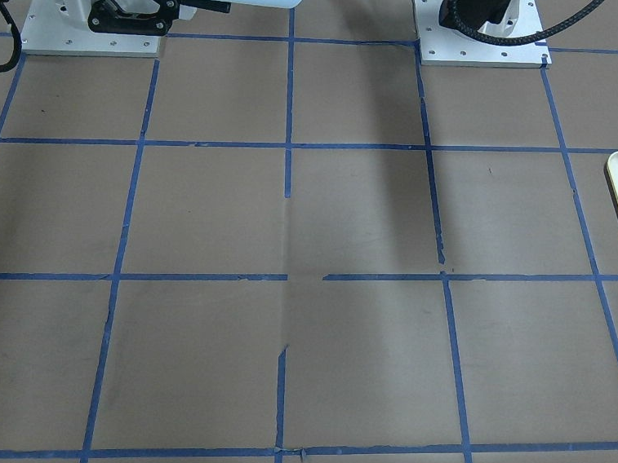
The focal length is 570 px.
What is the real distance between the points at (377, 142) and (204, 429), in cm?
52.5
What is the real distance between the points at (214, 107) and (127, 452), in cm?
55.8
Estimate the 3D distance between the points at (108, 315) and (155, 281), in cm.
7.8
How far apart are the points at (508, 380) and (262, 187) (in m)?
0.47
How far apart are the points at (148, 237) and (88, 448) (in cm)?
29.8
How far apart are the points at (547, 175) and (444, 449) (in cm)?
47.8
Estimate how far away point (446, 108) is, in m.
1.03
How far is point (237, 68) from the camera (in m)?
1.04
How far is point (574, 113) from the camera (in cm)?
103.5
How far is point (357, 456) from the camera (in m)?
0.73
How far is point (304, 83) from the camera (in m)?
1.03
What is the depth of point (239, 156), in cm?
95.5
